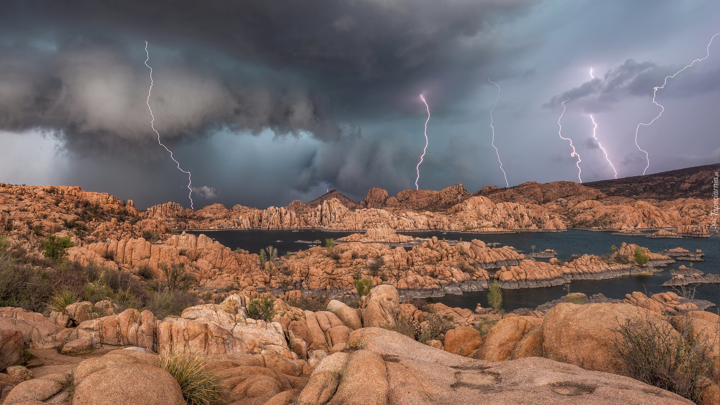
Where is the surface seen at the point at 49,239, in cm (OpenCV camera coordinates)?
(-2816, 331, 2509)

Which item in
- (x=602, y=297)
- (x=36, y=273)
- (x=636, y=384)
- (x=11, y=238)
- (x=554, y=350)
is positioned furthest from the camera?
(x=602, y=297)

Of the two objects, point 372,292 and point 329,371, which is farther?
point 372,292

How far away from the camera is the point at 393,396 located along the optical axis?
211 inches

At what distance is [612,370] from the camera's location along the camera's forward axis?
7.61 m

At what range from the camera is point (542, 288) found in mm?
56938

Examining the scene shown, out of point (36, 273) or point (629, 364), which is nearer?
point (629, 364)

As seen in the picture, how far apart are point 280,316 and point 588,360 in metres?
15.3

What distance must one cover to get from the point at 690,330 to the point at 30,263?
31.8 metres

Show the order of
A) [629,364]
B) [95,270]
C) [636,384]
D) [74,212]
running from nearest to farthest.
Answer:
[636,384] < [629,364] < [95,270] < [74,212]

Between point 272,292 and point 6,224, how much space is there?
35967 millimetres

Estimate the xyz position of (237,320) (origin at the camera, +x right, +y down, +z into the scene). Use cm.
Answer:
(-604, 582, 1370)

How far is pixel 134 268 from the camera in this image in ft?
112

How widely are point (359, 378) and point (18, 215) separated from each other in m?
62.4

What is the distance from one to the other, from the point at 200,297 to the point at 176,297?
978 cm

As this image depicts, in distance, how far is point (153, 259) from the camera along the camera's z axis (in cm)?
3816

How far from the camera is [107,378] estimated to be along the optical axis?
16.3ft

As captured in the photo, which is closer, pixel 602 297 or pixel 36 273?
pixel 36 273

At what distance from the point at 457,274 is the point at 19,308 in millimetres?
60404

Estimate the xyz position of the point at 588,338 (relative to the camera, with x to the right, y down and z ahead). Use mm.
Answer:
(6863, 4082, 8312)

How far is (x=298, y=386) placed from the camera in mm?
8719

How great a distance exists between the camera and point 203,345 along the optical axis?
1129cm

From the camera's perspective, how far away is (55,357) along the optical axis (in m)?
7.96
